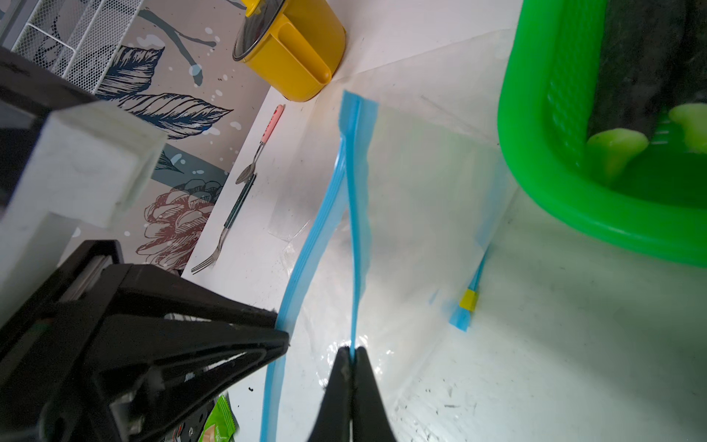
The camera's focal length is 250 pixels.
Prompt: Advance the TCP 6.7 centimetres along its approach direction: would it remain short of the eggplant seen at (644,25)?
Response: yes

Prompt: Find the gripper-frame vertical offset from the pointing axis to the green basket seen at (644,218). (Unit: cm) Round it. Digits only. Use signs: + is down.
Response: -5

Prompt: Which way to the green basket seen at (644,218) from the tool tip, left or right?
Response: right

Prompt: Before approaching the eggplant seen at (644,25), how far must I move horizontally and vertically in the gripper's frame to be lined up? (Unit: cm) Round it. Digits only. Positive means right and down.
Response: (+17, -12)

